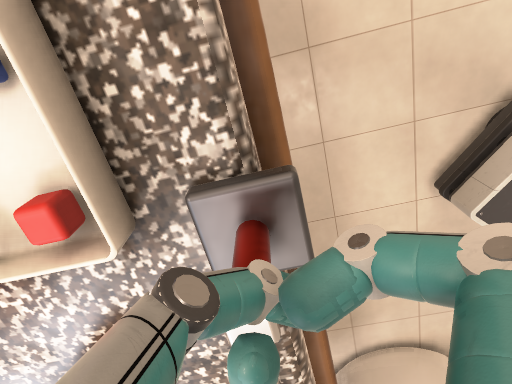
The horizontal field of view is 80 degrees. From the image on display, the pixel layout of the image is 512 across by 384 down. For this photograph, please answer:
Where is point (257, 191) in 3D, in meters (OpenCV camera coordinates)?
(0.001, 0.000, 0.154)

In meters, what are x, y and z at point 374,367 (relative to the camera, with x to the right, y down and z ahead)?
(0.533, 0.789, 1.379)

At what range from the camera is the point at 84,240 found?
17.7cm

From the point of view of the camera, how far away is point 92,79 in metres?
0.146

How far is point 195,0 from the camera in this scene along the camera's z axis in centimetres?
13.3

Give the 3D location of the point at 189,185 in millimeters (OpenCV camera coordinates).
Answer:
(-37, -4, 169)

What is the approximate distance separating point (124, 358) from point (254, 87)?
160 millimetres

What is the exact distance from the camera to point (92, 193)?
142 mm

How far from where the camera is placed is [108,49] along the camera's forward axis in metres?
0.140

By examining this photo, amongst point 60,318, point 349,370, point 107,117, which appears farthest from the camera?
point 349,370

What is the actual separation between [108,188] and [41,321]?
133 millimetres

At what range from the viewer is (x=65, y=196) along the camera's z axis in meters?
0.159

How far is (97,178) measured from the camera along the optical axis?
149mm

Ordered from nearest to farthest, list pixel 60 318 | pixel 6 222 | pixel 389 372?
pixel 6 222 → pixel 60 318 → pixel 389 372

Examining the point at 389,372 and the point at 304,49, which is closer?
the point at 304,49

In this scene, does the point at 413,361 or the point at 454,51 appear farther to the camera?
the point at 413,361

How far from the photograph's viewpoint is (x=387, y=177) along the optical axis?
3.587 feet

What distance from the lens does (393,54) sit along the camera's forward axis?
0.922 metres

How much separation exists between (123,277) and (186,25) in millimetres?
153

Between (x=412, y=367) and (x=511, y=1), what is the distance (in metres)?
1.378

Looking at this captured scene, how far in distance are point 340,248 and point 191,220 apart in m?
0.107

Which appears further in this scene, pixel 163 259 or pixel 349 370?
pixel 349 370

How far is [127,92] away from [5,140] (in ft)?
0.224
